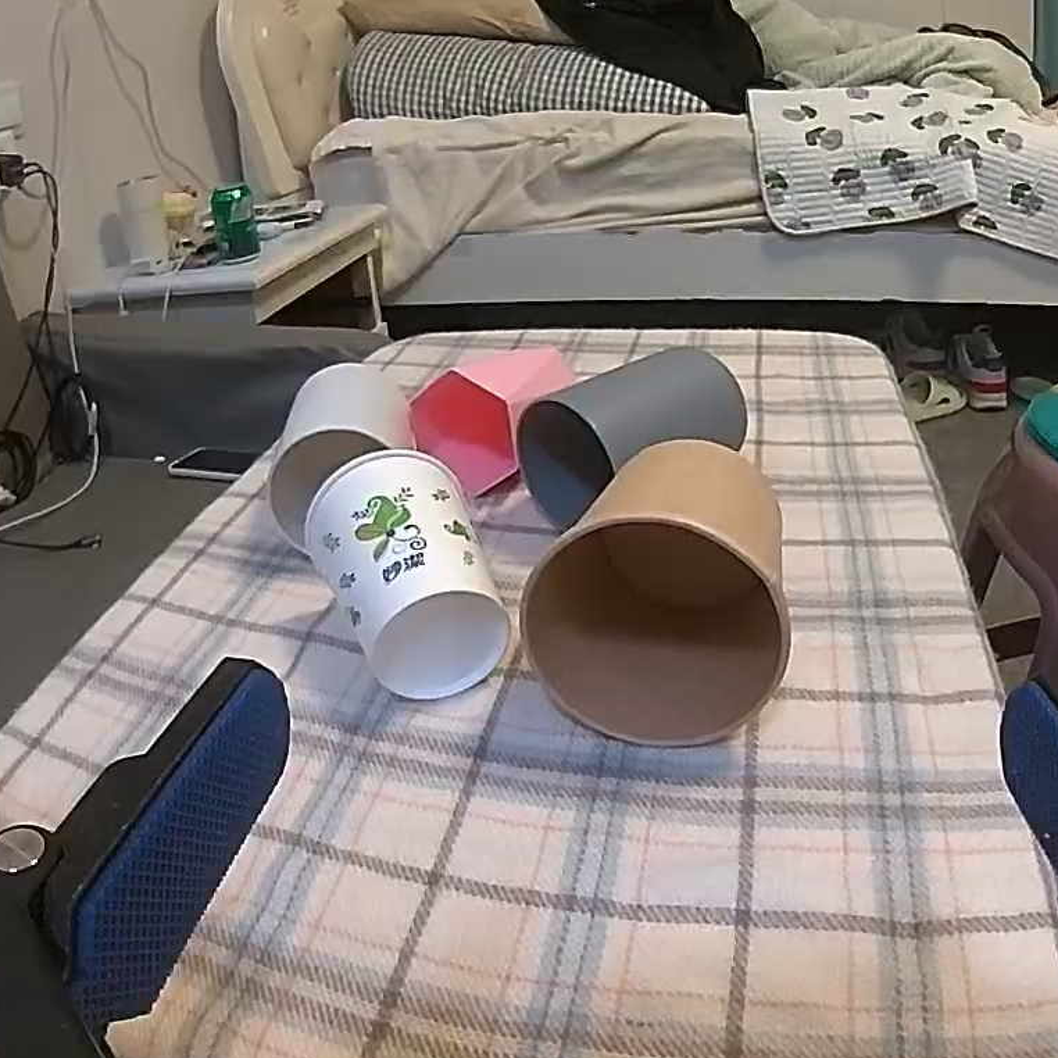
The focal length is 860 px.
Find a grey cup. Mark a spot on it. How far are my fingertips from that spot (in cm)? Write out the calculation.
Where the fingertips would meet: pixel (656, 659), depth ≈ 12.9 cm
Grey cup: pixel (685, 388), depth ≈ 41.5 cm
Forward = object depth − fingertip depth = 41.5 − 12.9 = 28.6 cm
Right of the fingertips ≈ 1.6 cm
Down from the fingertips ≈ -5.3 cm
Straight-line distance = √(forward² + right² + down²) = √(28.6² + 1.6² + (-5.3)²) = 29.1 cm
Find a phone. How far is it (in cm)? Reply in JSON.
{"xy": [206, 463], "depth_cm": 91.5}
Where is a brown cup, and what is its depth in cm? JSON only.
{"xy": [653, 614], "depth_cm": 33.5}
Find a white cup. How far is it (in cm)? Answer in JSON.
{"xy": [399, 551], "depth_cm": 29.7}
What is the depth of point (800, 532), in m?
0.403
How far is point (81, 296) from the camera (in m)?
1.124
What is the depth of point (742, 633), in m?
0.319
